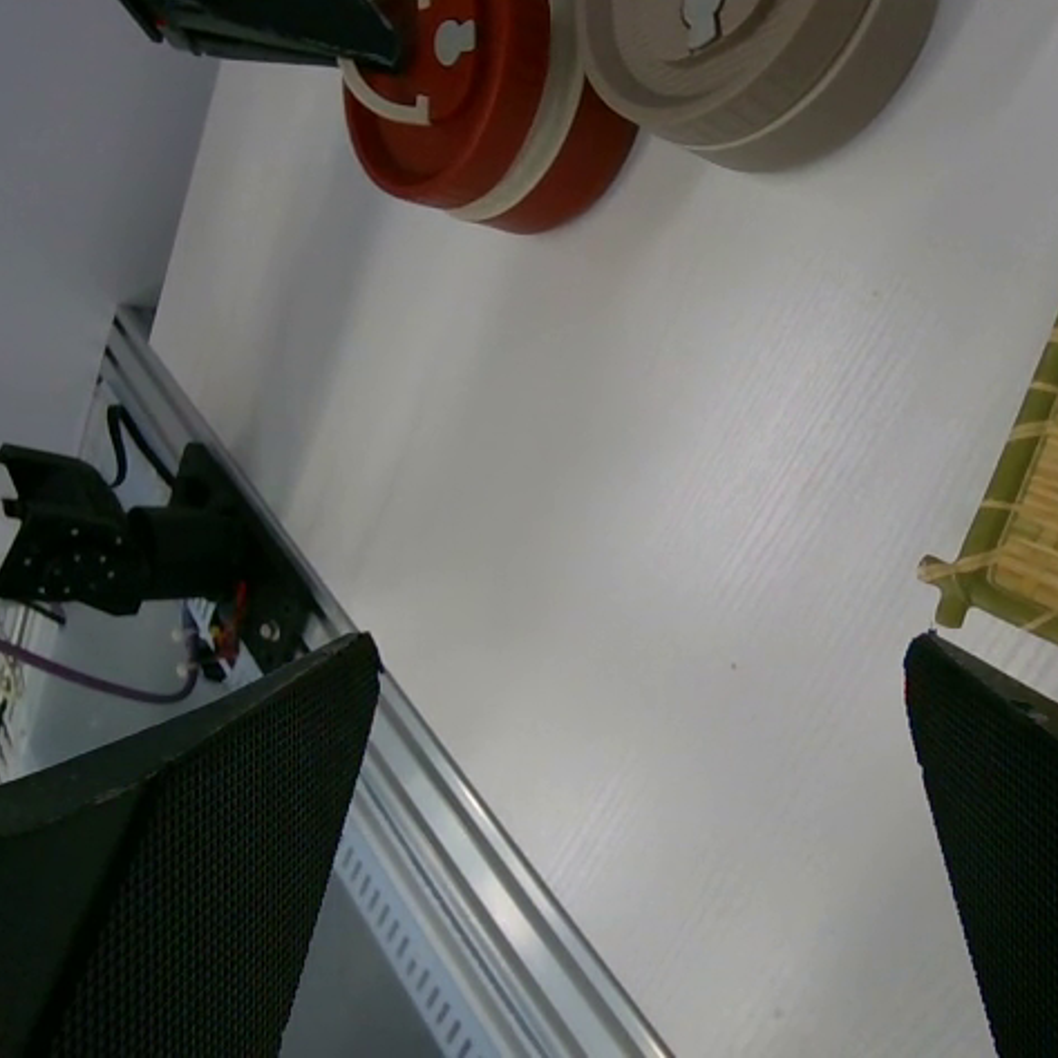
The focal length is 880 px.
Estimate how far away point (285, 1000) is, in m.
0.114
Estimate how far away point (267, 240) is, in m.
0.593
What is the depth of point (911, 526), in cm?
30.2
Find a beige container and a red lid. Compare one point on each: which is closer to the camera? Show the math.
Beige container: at (759, 74), depth ≈ 26.8 cm
Red lid: at (441, 164), depth ≈ 35.5 cm
Compare the depths: 26.8 < 35.5
Answer: beige container
